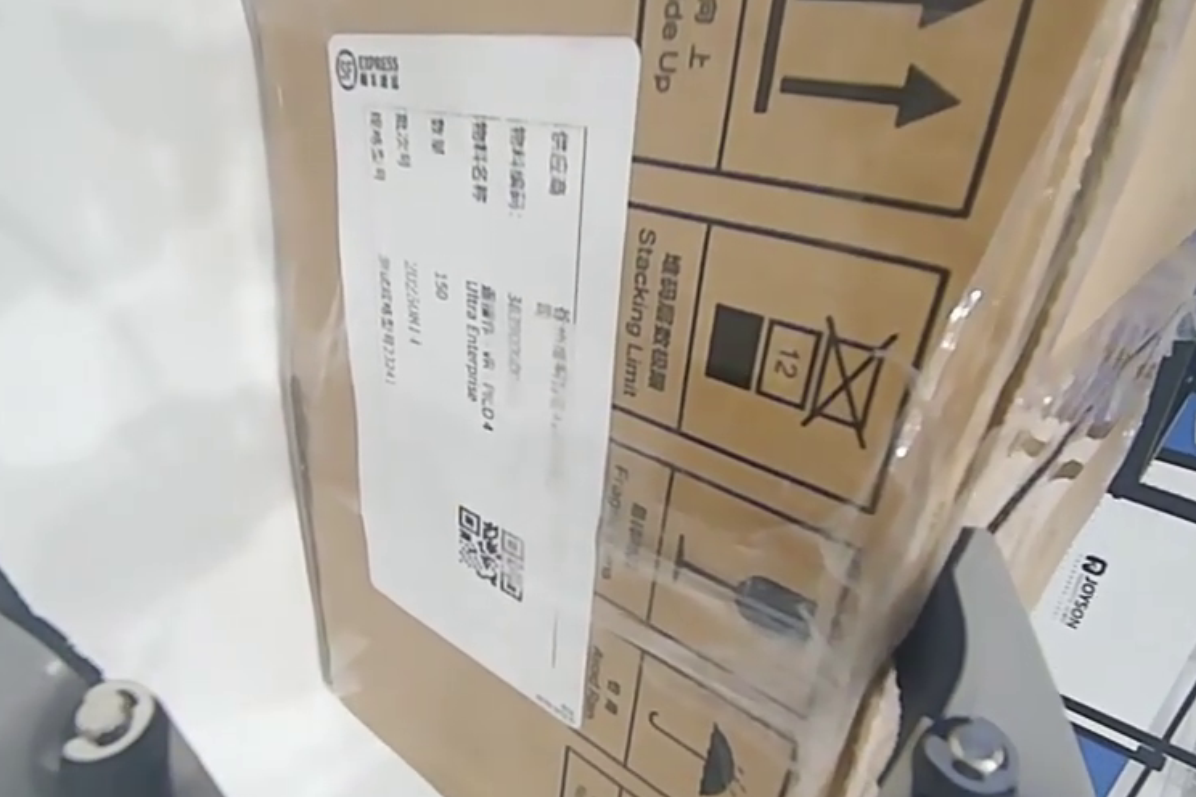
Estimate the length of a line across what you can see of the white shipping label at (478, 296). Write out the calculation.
Real size ~ 12.0 cm
Opposite edges: (474, 660), (482, 38)
Apparent size = sqrt((482 - 474)**2 + (660 - 38)**2) = 622 px
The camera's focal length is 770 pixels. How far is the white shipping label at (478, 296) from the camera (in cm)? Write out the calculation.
Depth = focal length * real size / apparent size = 770 * 12.0 / 622 = 14.9 cm
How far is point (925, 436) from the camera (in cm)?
9.2
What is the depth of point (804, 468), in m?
0.10
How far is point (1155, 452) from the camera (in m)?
0.88
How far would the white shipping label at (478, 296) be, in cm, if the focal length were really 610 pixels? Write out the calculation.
Depth = focal length * real size / apparent size = 610 * 12.0 / 622 = 11.8 cm
